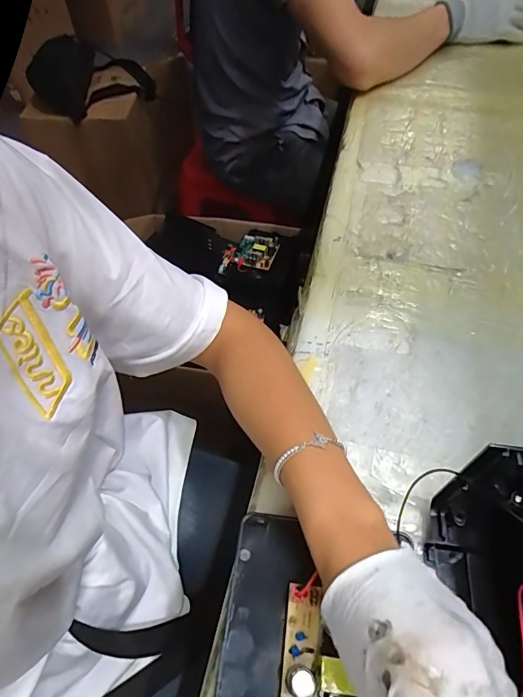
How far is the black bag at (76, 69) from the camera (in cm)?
109.2
